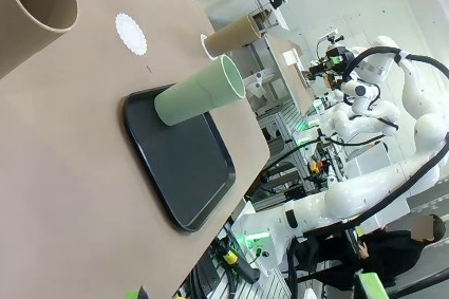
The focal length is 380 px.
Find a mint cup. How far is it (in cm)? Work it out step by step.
Position in the image: (217, 86)
Edges: (157, 114), (239, 73)
Apparent size = sqrt((239 - 157)^2 + (114 - 73)^2) = 92 px
Actual size ≈ 17.0 cm
Distance = focal length * actual size / apparent size = 380 * 17.0 / 92 = 70.2 cm
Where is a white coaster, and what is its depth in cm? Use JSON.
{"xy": [130, 33], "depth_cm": 72.6}
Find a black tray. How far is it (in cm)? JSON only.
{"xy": [186, 160], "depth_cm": 74.2}
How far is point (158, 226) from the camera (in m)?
0.580
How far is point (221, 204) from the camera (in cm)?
80.8
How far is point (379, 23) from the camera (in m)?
4.877
